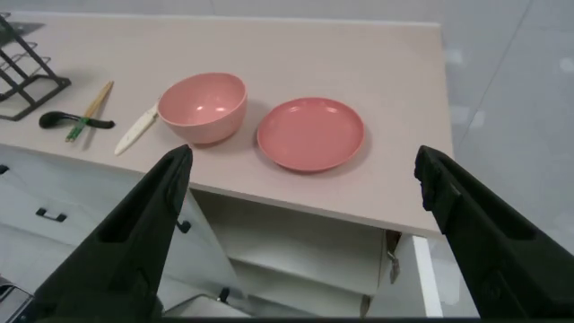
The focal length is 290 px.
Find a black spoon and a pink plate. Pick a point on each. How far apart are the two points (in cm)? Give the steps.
Black spoon: pixel (52, 117), depth ≈ 57.0 cm
Pink plate: pixel (311, 129), depth ≈ 48.7 cm
Difference across the image ≈ 50.4 cm
Depth difference = 57.0 − 48.7 = 8.3 cm
Distance = √(difference across the image² + depth difference²) = √(50.4² + 8.3²) = 51.1 cm
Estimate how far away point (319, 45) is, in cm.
66.4
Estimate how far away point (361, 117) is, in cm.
49.4
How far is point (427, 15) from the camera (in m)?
0.707
